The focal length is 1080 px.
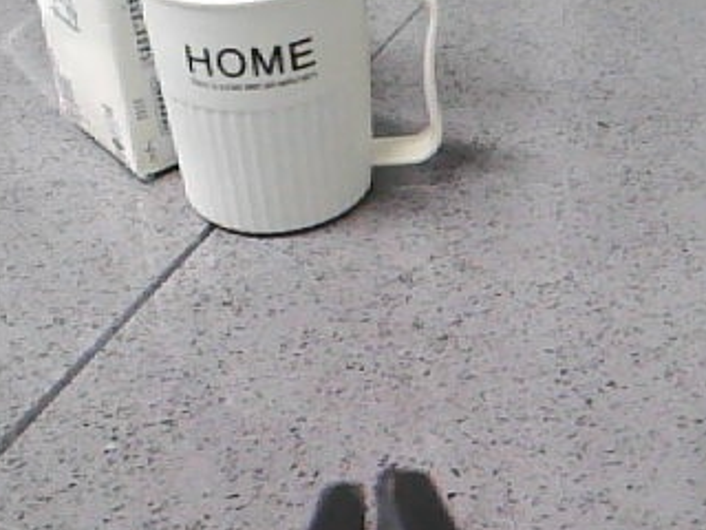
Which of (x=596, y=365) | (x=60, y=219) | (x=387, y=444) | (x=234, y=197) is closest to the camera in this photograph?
(x=387, y=444)

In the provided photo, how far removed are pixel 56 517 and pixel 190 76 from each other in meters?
0.154

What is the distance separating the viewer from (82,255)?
0.415 m

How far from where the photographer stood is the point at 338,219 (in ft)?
1.379

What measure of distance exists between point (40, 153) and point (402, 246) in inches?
7.09

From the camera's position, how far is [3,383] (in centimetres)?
35.9

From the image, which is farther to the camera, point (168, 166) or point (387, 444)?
point (168, 166)

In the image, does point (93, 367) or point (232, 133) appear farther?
point (232, 133)

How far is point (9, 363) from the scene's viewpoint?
1.203 feet

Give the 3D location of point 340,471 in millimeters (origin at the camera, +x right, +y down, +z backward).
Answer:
(-3, 60, -315)

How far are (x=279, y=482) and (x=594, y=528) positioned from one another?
8.9 cm

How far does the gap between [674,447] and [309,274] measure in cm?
14.4

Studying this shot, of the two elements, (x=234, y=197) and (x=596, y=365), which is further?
(x=234, y=197)

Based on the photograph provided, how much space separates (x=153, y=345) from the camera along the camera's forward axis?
36.8 centimetres

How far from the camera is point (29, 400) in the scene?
351mm

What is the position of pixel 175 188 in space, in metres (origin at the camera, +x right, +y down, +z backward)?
(-0.073, -0.031, -0.449)

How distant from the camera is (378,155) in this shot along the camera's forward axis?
1.411 ft

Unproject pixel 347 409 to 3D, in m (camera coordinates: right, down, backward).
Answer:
(-0.002, 0.045, -0.335)

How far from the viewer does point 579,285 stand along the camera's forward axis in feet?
1.233

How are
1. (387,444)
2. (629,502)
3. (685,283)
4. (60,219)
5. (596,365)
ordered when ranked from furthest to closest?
(60,219)
(685,283)
(596,365)
(387,444)
(629,502)

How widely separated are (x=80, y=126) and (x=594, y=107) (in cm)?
22.7

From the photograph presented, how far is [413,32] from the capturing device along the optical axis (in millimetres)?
552

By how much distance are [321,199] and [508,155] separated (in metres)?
0.089
